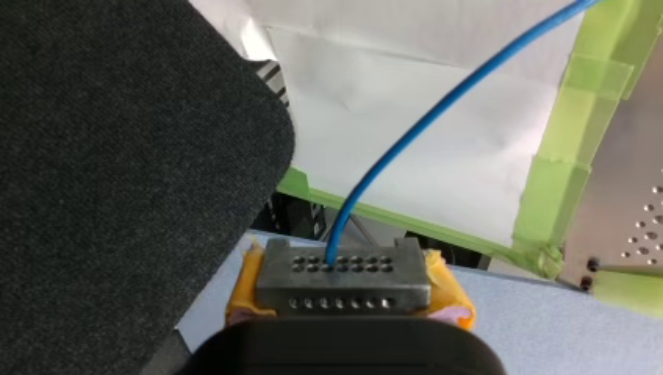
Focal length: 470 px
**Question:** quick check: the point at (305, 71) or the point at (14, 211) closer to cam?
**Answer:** the point at (14, 211)

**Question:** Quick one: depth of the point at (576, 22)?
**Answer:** approximately 300 millimeters

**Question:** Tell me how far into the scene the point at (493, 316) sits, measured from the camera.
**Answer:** approximately 521 millimeters

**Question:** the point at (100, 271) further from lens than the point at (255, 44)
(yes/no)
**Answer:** no

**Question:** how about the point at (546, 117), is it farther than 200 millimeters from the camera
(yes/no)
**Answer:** yes

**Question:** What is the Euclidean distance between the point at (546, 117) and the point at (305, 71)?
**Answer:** approximately 232 millimeters

